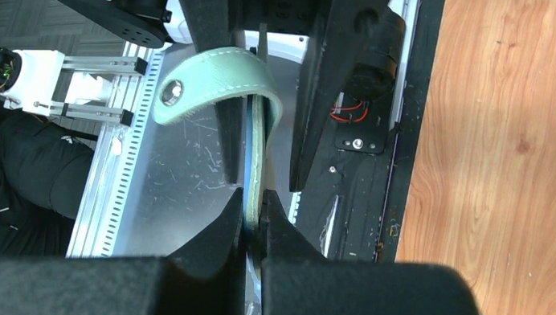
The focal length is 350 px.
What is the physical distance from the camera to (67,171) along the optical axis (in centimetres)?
77.4

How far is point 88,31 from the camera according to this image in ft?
7.37

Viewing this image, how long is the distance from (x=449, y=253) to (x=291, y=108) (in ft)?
0.96

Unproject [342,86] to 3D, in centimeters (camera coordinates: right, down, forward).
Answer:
(2.4, -2.6, 12.8)

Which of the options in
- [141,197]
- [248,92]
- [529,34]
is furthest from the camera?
[141,197]

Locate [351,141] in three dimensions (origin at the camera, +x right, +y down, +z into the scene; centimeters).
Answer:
(10.3, -2.2, 48.7)

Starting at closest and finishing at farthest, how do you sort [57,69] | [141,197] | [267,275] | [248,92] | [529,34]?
[267,275] → [248,92] → [529,34] → [141,197] → [57,69]

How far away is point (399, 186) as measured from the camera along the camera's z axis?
1.517ft

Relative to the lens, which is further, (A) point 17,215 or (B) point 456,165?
(A) point 17,215

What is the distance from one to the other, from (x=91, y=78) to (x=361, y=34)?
80.5 centimetres

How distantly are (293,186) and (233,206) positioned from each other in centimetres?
5.1

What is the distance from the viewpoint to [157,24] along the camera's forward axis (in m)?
0.38

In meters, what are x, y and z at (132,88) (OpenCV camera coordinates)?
(-0.299, -0.142, 0.704)

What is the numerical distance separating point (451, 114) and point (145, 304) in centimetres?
48.2

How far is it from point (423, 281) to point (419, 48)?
0.52m

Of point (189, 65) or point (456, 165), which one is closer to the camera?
point (189, 65)

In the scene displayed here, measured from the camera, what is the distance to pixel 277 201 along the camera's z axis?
12.7cm

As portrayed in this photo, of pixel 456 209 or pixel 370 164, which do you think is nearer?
pixel 456 209

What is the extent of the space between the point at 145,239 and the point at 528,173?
0.58 meters

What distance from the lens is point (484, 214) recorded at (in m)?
0.41

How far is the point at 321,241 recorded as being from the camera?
18.94 inches

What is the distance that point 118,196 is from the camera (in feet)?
2.18

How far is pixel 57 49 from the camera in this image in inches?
93.10
